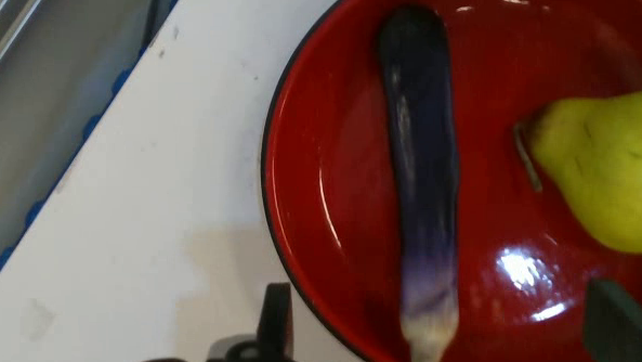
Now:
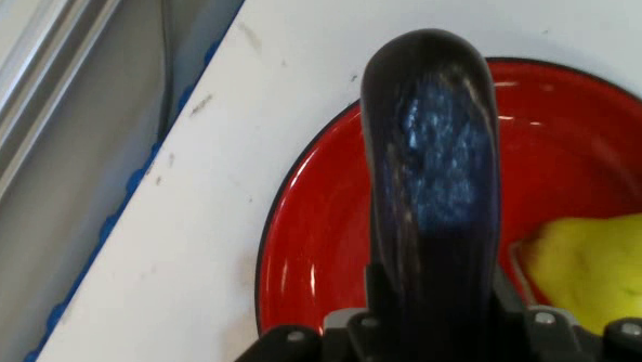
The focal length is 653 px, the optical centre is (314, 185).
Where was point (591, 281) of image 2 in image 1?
[596, 148]
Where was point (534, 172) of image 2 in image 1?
[540, 58]
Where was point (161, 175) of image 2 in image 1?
[165, 47]
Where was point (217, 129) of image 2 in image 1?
[224, 6]
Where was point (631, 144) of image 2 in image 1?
[636, 30]
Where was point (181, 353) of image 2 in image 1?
[183, 226]
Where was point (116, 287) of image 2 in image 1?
[117, 161]
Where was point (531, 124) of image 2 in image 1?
[540, 9]
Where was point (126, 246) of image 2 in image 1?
[128, 120]
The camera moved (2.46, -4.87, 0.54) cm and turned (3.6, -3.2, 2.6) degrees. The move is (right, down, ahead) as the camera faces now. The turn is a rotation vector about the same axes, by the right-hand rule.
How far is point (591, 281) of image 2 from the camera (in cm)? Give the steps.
Same point in image 1: (596, 148)
Lens distortion: small
Without the rotation = (596, 148) rotated by (-3.6, 3.2, -2.6) degrees = (639, 175)
Parallax in y = 175 − 281 = -106 px
Pixels from centre = 175 − 185 = -10 px
Depth = (focal length × move down − pixels from centre × move ahead) ÷ parallax = (653 × (-4.87) − (-10) × 0.54) ÷ (-106) = (-3180.11 − (-5.4)) ÷ (-106) = -3174.71 ÷ (-106) = 30.0 cm
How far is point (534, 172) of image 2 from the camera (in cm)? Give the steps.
Same point in image 1: (540, 58)
Lens distortion: small
Without the rotation = (540, 58) rotated by (-3.6, 3.2, -2.6) degrees = (574, 87)
Parallax in y = 87 − 172 = -85 px
Pixels from centre = 87 − 185 = -98 px
Depth = (focal length × move down − pixels from centre × move ahead) ÷ parallax = (653 × (-4.87) − (-98) × 0.54) ÷ (-85) = (-3180.11 − (-52.92)) ÷ (-85) = -3127.19 ÷ (-85) = 36.8 cm
